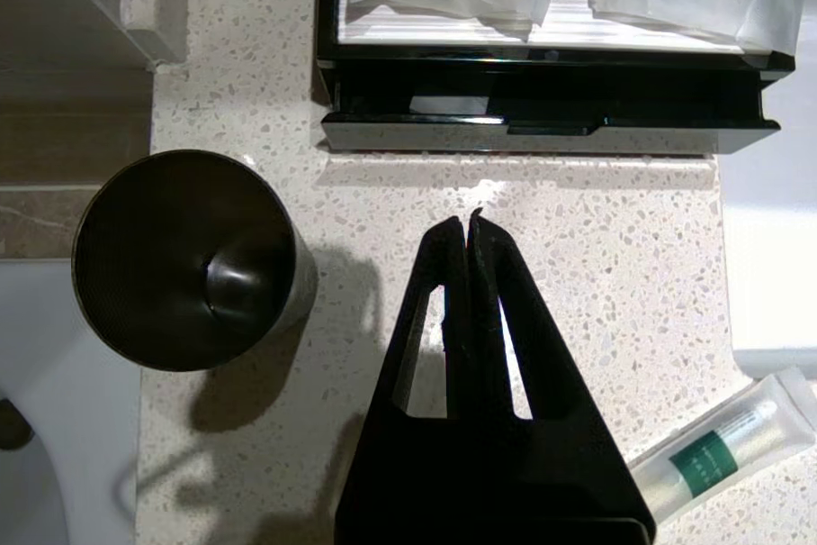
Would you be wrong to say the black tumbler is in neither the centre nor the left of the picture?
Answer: yes
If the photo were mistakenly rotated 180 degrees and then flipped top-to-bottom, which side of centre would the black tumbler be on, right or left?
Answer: right
